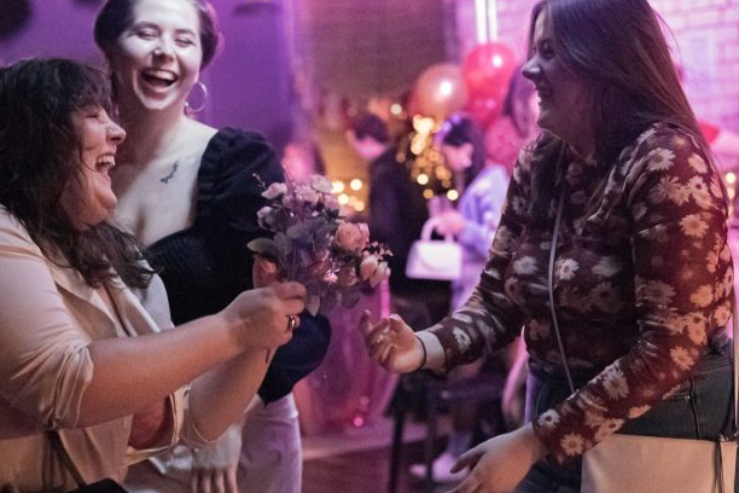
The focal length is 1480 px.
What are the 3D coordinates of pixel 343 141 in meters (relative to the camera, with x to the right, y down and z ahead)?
(-0.21, -0.84, 12.01)

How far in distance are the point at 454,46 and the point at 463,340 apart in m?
8.64

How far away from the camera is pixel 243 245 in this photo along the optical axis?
9.65ft

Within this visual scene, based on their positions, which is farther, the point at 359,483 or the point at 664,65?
the point at 359,483

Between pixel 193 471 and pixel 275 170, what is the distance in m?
0.63

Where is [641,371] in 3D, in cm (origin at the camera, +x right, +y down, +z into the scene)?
(43, 20, 233)

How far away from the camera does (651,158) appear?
2.39m

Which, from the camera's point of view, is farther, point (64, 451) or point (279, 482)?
point (279, 482)

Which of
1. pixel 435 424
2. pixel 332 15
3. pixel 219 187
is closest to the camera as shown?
pixel 219 187

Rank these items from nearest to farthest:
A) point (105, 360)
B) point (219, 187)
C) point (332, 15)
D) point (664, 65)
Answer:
point (105, 360) → point (664, 65) → point (219, 187) → point (332, 15)

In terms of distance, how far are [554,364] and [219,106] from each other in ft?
26.1

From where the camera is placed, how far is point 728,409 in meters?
2.48

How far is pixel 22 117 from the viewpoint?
7.29 feet

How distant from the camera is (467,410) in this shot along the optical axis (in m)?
7.79

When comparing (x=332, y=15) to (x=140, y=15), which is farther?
(x=332, y=15)

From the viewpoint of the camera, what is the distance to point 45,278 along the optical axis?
210cm

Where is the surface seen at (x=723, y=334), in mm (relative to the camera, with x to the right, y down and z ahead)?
(601, 148, 2511)

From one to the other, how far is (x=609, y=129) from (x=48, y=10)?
26.1 ft

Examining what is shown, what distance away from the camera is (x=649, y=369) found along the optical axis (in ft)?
7.64

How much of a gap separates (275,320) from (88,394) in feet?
0.99

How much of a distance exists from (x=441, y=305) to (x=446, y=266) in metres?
1.56

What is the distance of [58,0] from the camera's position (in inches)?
392

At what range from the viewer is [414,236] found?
31.6 feet
